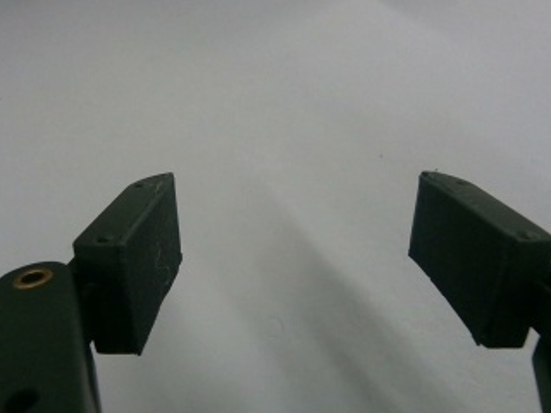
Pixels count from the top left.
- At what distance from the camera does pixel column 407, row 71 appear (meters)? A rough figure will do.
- Around 0.20 m
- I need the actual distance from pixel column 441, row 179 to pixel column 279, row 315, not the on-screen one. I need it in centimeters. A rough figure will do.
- Around 8 cm
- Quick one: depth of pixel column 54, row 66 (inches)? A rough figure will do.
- Around 8 in
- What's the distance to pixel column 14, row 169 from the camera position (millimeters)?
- Around 180 mm
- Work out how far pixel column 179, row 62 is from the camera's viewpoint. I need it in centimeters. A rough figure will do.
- Around 21 cm
